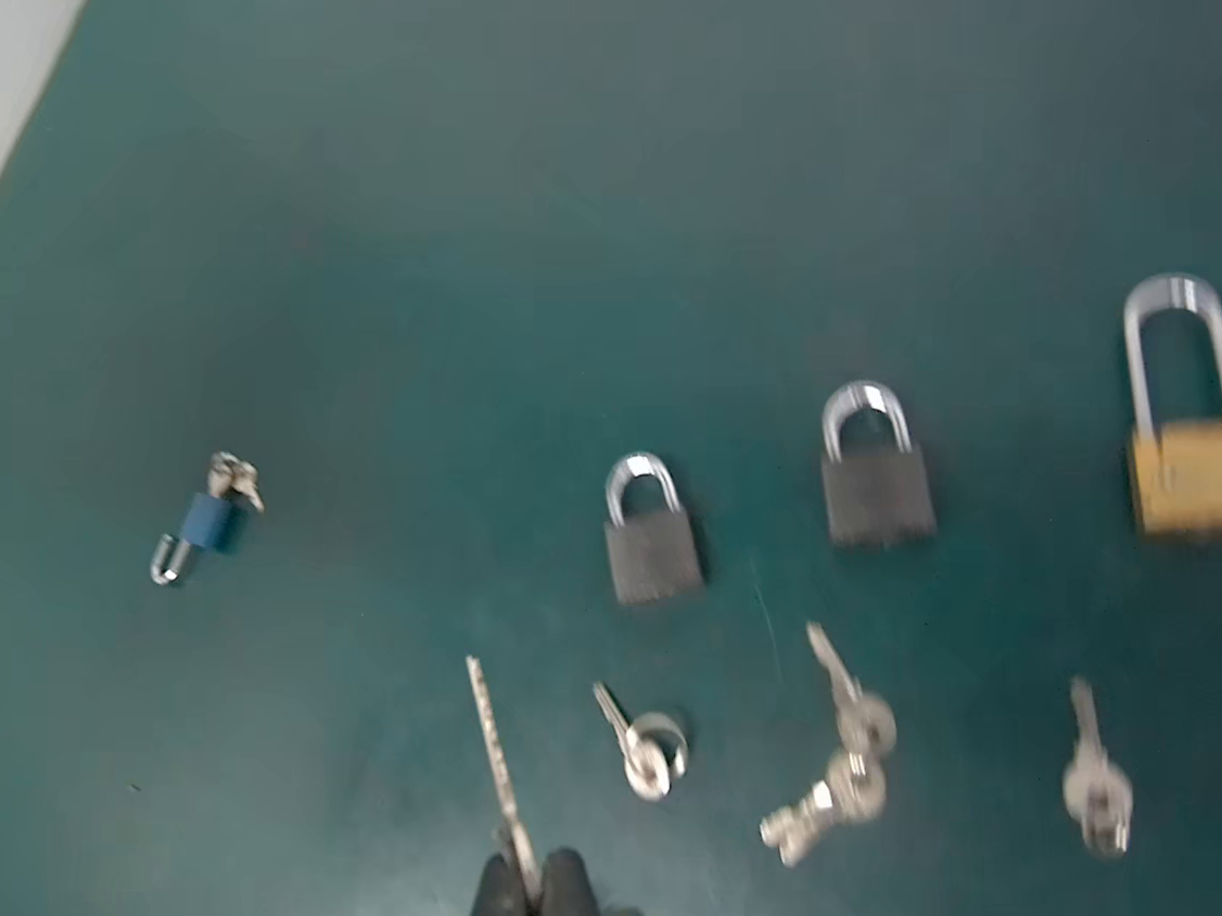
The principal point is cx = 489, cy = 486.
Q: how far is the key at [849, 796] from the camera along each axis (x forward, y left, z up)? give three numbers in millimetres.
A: 222, -94, -90
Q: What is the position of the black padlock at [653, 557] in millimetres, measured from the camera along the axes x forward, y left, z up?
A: 263, -42, -27
